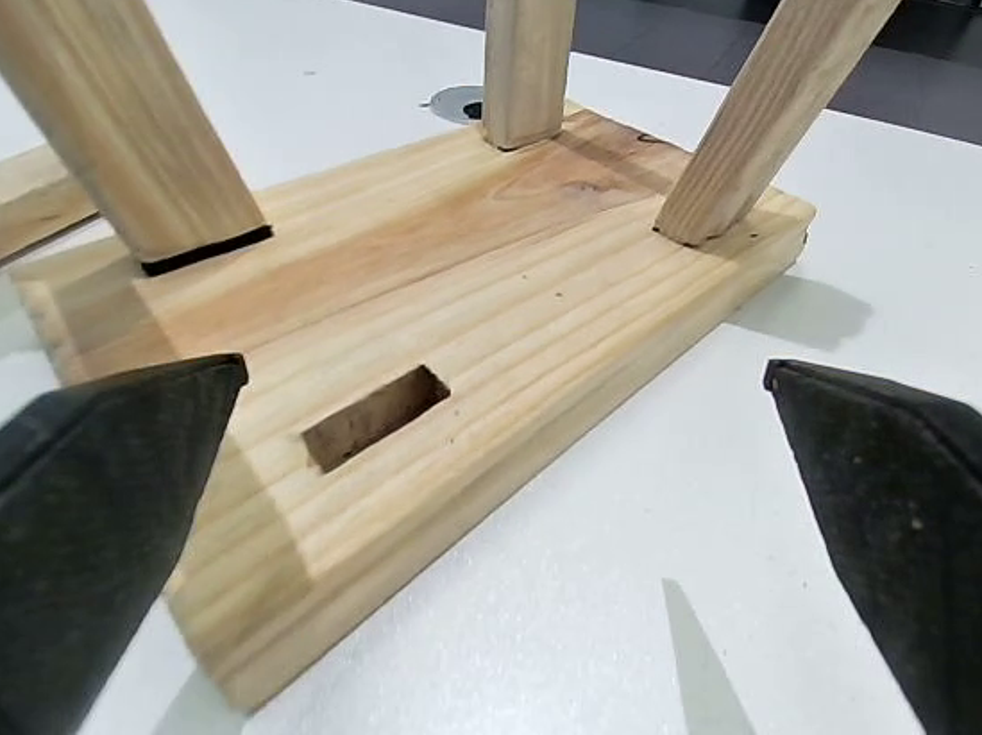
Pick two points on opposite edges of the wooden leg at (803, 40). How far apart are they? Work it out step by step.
True size ≈ 2.6 cm
Opposite edges: (771, 18), (847, 72)
Apparent size = √((847 − 771)² + (72 − 18)²) = 93 px
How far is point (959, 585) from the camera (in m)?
0.06
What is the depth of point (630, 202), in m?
0.22
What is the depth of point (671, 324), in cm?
17.0
